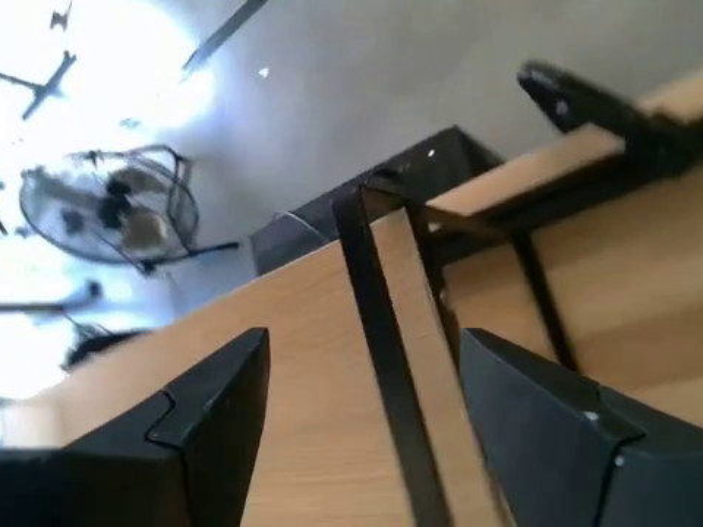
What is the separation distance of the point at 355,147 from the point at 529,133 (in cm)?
49.2

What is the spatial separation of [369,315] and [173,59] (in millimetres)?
2164

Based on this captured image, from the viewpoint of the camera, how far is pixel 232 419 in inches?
2.98

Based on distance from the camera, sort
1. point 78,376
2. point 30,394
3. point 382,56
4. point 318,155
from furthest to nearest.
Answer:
point 318,155, point 382,56, point 30,394, point 78,376

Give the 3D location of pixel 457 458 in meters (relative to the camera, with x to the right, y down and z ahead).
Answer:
(0.032, 0.059, 0.144)

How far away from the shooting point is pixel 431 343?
152 millimetres

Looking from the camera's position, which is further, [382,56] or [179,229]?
[179,229]

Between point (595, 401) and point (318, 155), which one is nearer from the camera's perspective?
point (595, 401)

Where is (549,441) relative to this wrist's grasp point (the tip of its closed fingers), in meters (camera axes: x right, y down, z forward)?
(0.025, 0.008, -0.036)

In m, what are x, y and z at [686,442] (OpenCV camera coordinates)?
(0.041, 0.022, 0.059)

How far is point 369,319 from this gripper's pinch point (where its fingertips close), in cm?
2.0

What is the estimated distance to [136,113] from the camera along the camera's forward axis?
6.928ft

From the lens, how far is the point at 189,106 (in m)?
1.88

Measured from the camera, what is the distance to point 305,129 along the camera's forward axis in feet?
4.96

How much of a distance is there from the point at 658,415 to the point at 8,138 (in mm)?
3689

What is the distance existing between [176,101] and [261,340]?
82.26 inches

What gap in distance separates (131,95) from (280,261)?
5.600 ft

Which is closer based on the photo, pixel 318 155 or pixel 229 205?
pixel 318 155

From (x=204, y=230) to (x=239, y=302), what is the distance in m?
1.69

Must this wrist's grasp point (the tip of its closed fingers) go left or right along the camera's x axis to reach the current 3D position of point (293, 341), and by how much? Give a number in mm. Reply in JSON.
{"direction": "left", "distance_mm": 27}

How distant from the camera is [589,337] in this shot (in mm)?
258

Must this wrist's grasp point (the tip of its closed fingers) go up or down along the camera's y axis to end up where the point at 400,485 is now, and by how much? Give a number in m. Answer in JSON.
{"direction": "down", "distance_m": 0.053}

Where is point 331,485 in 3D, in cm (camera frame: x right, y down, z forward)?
(-0.7, 7.9, 16.7)

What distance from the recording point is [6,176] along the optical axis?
2837 millimetres

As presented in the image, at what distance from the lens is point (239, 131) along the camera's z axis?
1.70m

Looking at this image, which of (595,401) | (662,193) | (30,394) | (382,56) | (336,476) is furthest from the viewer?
(382,56)

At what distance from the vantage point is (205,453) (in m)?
0.07
